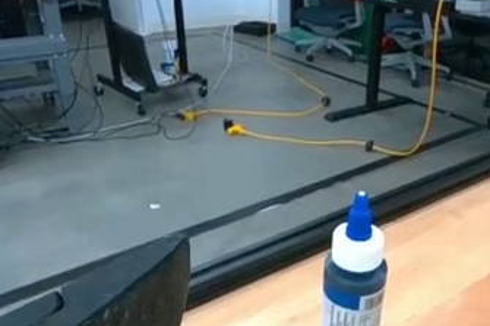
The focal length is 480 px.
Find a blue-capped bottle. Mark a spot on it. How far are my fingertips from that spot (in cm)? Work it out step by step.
Where the fingertips would meet: at (352, 258), depth ≈ 11.0 cm
Blue-capped bottle: at (354, 268), depth ≈ 24.4 cm
Forward = object depth - fingertip depth = 24.4 - 11.0 = 13.4 cm
Right of the fingertips ≈ 1.4 cm
Down from the fingertips ≈ 2.8 cm
Straight-line distance = √(forward² + right² + down²) = √(13.4² + 1.4² + 2.8²) = 13.8 cm
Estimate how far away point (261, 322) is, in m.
0.32
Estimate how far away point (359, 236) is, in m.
0.24
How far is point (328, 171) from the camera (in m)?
2.31
